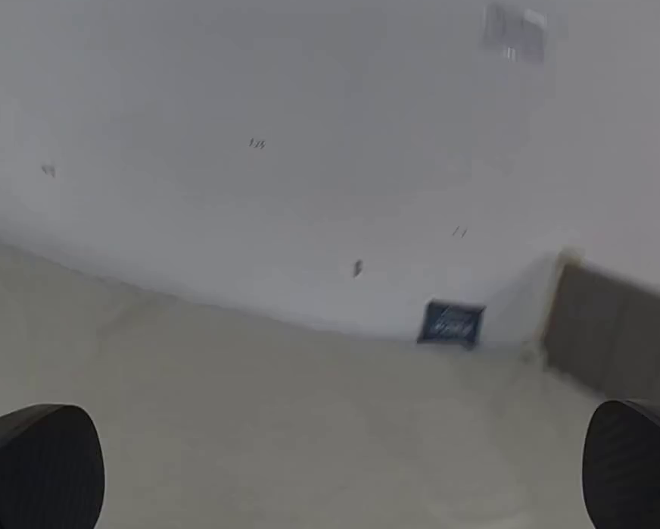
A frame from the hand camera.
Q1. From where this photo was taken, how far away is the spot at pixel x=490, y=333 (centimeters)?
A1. ~124.5 cm

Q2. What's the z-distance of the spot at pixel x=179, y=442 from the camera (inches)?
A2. ~21.8 in

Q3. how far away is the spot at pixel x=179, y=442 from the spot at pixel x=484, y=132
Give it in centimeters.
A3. ~106.9 cm

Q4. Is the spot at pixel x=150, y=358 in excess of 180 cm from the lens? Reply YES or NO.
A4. NO

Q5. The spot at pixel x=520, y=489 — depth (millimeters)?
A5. ~549 mm

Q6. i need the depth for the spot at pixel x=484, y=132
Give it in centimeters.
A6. ~112.9 cm

